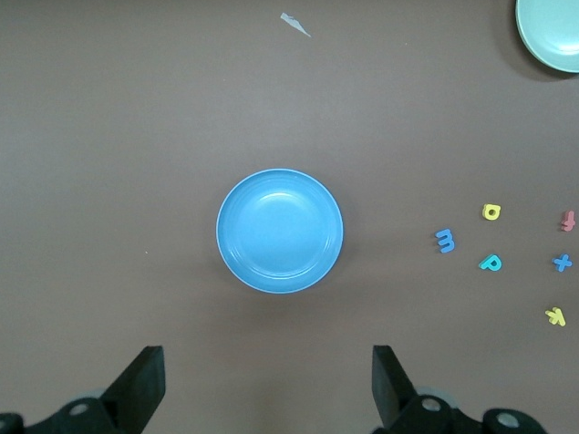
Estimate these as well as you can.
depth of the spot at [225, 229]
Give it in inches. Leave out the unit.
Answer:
21.9
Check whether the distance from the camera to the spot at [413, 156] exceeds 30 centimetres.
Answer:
Yes.
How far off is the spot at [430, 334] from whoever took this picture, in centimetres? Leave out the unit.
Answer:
59.5
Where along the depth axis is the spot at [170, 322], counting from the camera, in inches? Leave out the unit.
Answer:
23.3
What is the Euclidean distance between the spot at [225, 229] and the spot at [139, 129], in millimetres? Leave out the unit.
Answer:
208
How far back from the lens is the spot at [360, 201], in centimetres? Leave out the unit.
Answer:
57.0
